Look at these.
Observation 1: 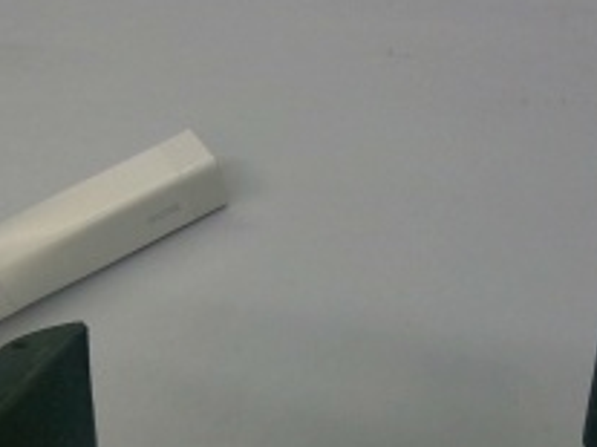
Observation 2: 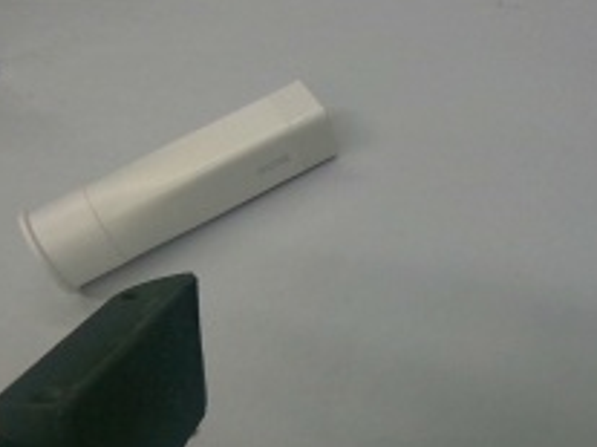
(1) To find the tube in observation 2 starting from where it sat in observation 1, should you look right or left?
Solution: right
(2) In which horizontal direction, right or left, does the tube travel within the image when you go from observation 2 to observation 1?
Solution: left
